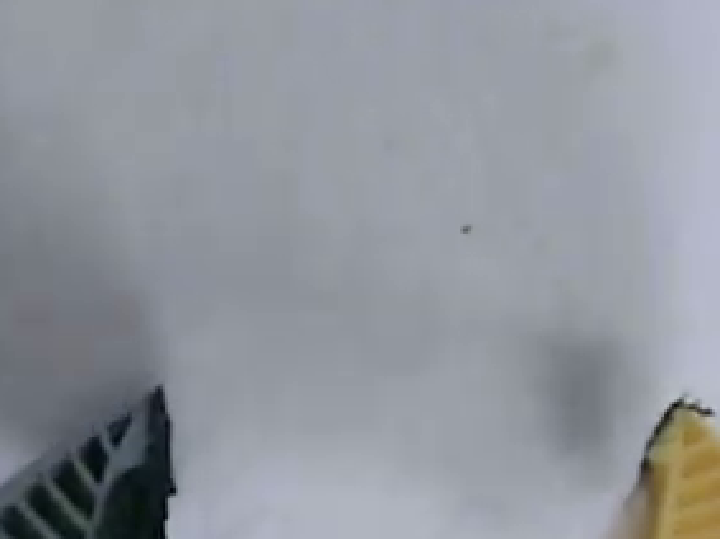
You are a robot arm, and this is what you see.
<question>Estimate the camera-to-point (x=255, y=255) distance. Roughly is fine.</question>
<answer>11 cm</answer>
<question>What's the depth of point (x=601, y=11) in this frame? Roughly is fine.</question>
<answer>11 cm</answer>
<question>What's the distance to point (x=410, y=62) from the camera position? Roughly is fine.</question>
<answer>11 cm</answer>
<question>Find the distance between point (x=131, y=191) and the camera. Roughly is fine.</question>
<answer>11 cm</answer>
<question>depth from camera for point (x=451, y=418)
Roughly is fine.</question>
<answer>12 cm</answer>
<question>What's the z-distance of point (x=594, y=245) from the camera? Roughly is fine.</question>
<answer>12 cm</answer>
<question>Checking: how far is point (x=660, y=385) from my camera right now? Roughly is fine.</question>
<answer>13 cm</answer>
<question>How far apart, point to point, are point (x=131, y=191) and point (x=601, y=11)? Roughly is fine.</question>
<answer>5 cm</answer>
